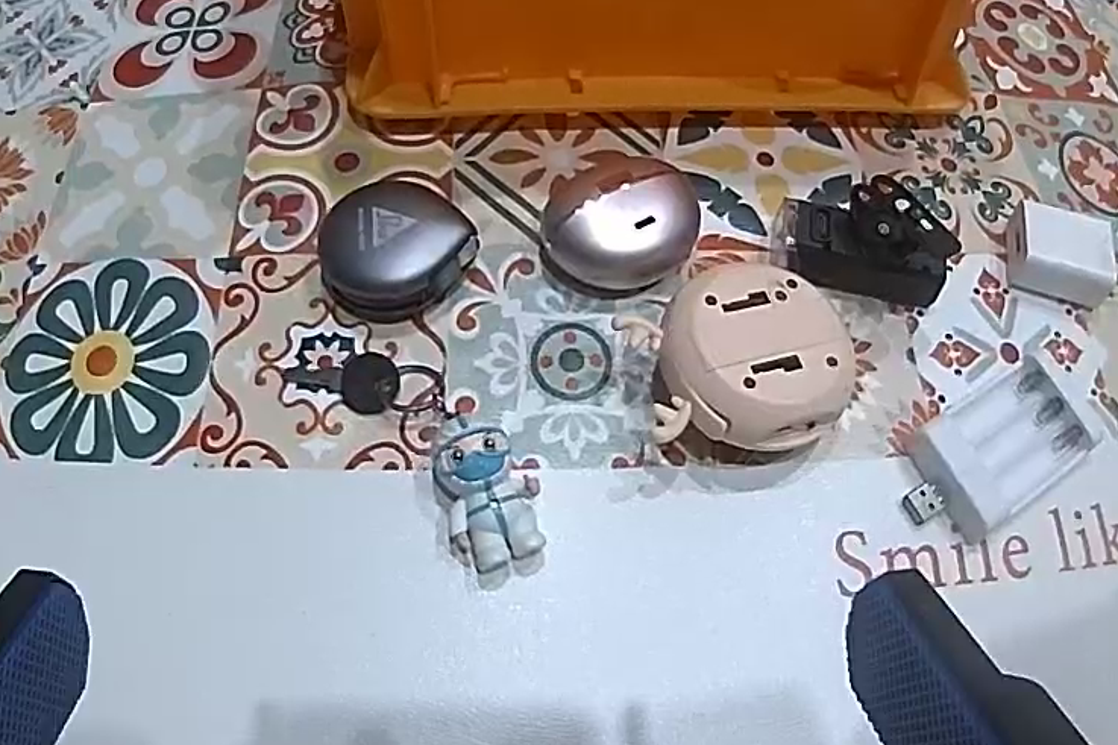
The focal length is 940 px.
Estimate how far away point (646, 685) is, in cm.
28.1
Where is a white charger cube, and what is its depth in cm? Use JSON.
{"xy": [1064, 254], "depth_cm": 33.3}
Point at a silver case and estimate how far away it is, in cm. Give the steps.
Pixel: (619, 223)
Edges: (540, 218), (699, 236)
Size in the image = √((699 − 540)² + (236 − 218)²) = 160 px
True size ≈ 6.1 cm
Distance = focal length × true size / size in the image = 940 × 6.1 / 160 = 35.8 cm
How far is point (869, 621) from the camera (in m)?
0.103
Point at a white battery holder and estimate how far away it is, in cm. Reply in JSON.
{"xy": [1011, 446], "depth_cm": 30.8}
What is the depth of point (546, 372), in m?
0.342
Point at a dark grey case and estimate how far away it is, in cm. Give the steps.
Pixel: (396, 249)
Edges: (336, 304), (444, 196)
Size in the image = √((444 − 336)² + (304 − 196)²) = 153 px
True size ≈ 5.8 cm
Distance = focal length × true size / size in the image = 940 × 5.8 / 153 = 35.6 cm
